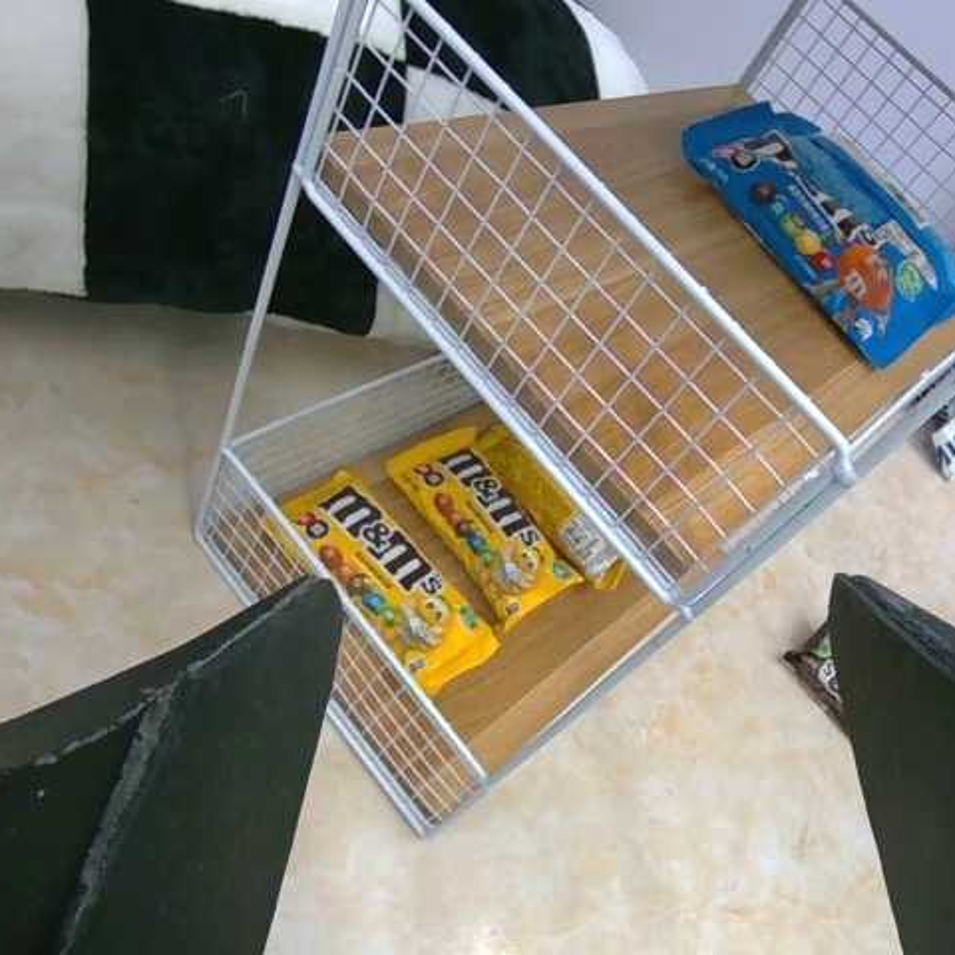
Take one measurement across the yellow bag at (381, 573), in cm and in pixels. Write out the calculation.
Actual size ≈ 13.5 cm
Edge pixels: (302, 494), (474, 666)
Size in pixels = √((474 − 302)² + (666 − 494)²) = 243 px
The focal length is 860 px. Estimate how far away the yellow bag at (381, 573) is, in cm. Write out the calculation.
Distance = focal length × actual size / size in pixels = 860 × 13.5 / 243 = 47.8 cm
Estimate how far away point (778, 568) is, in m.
0.657
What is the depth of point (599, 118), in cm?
38.2
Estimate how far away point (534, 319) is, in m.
0.287
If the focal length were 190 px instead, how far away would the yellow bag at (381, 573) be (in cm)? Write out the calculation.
Distance = focal length × actual size / size in pixels = 190 × 13.5 / 243 = 10.6 cm
